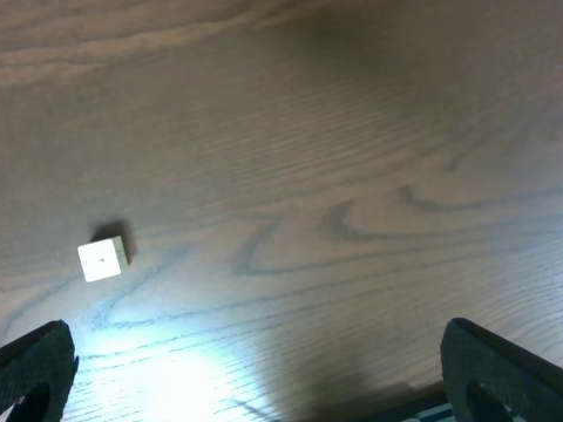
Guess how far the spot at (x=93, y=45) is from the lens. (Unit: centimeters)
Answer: about 33.0 centimeters
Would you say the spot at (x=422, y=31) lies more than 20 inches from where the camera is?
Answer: no
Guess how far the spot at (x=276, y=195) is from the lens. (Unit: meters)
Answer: about 0.358 meters
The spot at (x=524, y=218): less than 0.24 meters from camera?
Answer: no
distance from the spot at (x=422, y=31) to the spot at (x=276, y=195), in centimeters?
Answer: about 21.3 centimeters
